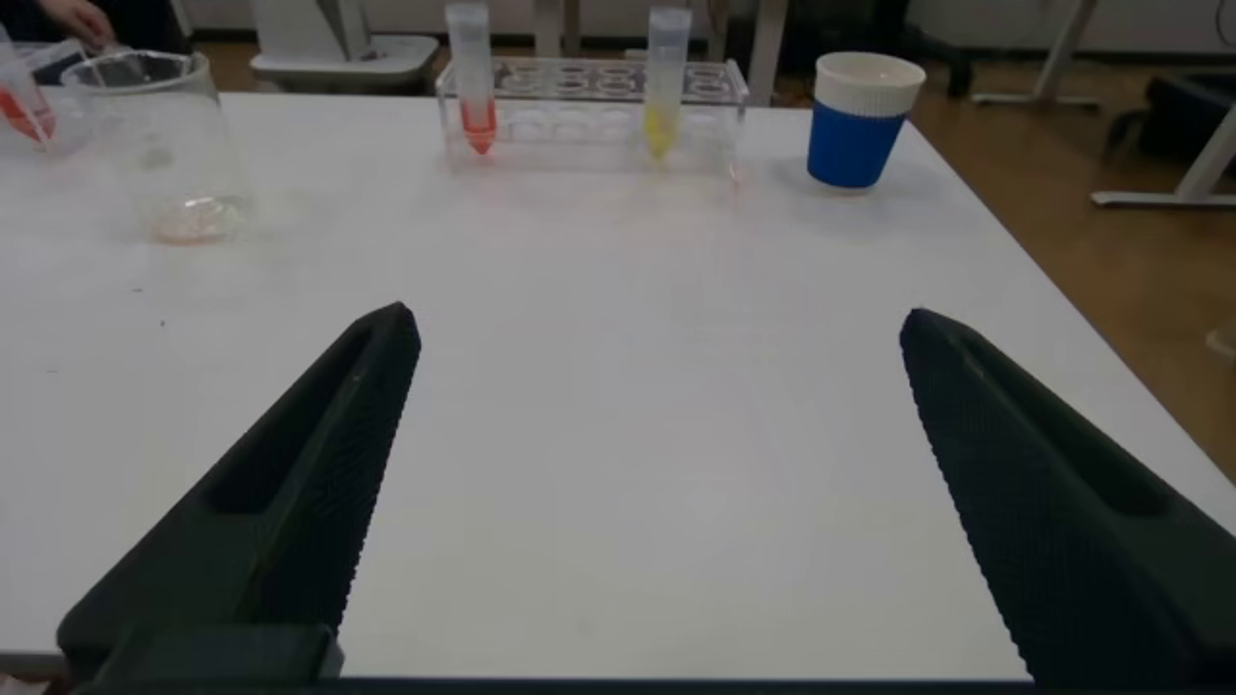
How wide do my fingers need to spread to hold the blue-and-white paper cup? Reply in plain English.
6.3 cm
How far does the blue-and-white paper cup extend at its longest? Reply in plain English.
I'd guess 10.4 cm.
